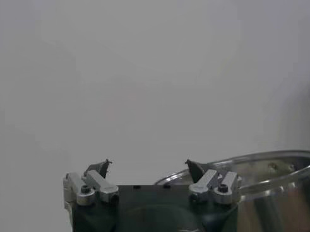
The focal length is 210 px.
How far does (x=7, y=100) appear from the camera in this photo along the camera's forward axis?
1.953 feet

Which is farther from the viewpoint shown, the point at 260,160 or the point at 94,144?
the point at 94,144

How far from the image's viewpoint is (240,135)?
80.4 cm

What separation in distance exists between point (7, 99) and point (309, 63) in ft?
3.962

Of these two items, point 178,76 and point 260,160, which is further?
point 178,76

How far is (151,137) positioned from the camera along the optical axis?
70.8cm

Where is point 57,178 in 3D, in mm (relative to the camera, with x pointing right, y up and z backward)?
(-300, -192, -610)

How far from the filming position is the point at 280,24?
95.3 centimetres

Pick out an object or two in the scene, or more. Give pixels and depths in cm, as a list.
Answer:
- steamer (275,183): 27.4 cm

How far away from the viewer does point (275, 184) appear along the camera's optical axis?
0.274m

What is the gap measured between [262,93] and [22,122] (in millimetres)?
884

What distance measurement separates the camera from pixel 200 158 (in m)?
0.743

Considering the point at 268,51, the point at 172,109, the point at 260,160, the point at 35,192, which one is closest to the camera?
the point at 260,160

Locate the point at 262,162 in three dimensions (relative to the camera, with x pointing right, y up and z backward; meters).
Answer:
(0.238, -0.103, -0.478)

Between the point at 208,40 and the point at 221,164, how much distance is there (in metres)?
0.510

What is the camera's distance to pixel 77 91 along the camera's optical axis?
2.155 ft

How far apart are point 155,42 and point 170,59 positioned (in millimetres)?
81

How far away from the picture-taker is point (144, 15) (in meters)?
0.758
